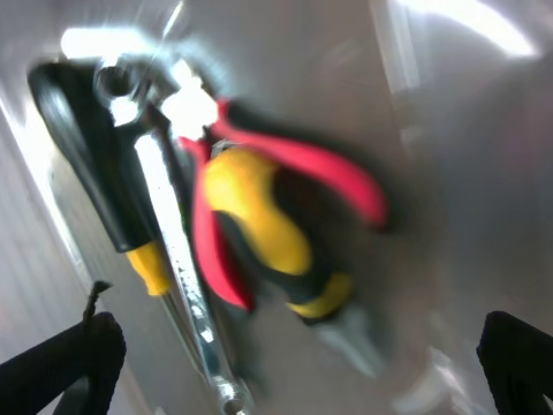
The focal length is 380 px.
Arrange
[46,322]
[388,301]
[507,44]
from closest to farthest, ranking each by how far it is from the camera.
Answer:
[507,44] → [388,301] → [46,322]

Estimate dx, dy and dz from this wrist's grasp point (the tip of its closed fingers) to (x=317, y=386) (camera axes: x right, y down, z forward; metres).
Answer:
(0.015, 0.054, 0.089)

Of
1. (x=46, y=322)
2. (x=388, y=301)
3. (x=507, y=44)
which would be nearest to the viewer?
(x=507, y=44)

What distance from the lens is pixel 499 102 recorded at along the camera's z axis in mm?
142

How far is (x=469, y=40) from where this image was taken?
0.452 ft

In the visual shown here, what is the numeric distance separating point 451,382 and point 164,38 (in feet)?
0.660

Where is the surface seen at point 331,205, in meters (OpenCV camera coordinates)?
(0.024, -0.001, 0.160)

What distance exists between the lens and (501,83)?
0.140m

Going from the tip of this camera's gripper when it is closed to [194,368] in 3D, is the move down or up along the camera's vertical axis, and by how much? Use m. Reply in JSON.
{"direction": "down", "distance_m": 0.045}

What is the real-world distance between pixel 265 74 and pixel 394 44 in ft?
0.168

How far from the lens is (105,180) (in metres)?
0.159

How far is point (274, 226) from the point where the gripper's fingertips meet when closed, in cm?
5.3

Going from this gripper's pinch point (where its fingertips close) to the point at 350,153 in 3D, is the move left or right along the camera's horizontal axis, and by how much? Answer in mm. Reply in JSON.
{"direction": "right", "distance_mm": 25}

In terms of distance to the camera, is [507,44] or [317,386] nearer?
[507,44]

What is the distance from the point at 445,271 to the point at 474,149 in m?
0.055

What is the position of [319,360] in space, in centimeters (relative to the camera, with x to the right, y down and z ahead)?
(2.1, 7.4, 18.0)

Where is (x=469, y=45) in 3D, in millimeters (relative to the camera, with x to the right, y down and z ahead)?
(74, -62, 138)

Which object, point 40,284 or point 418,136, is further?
point 40,284

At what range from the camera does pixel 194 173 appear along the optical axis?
15.7 centimetres

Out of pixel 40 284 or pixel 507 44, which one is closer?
pixel 507 44

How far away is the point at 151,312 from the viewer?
7.17 inches

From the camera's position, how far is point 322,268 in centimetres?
15.0

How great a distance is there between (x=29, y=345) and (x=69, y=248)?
6.0cm

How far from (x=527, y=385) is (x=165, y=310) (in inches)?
5.90

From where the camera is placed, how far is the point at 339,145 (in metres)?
0.153

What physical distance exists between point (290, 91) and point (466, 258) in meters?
0.105

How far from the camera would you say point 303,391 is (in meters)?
0.186
